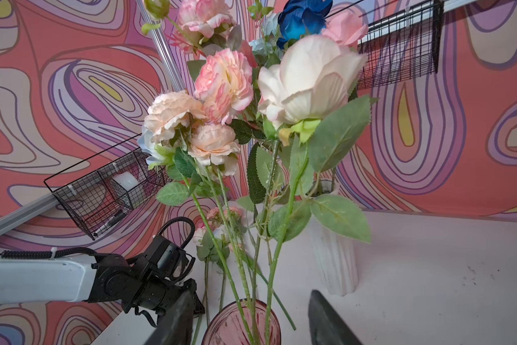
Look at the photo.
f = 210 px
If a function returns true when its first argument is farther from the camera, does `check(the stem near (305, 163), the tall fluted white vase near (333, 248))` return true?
No
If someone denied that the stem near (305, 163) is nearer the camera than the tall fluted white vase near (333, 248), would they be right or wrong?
Wrong
